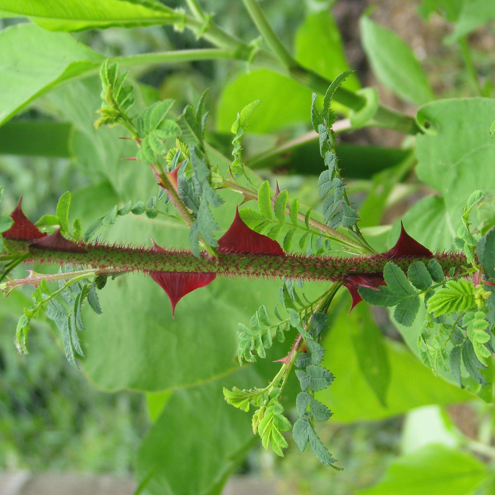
How wide does the hand have to open to take the red thorn at (180, 283), in centimeters? A rough figure will do. Format: JSON
=> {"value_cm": 2}
Quick one: depth of the broad-based red thorn at (246, 240), in centimeters? A rough figure will do. Format: JSON
=> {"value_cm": 22}
length the broad-based red thorn at (246, 240) please
Report lengths in centimeters. A rough figure will do. Format: JSON
=> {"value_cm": 2}
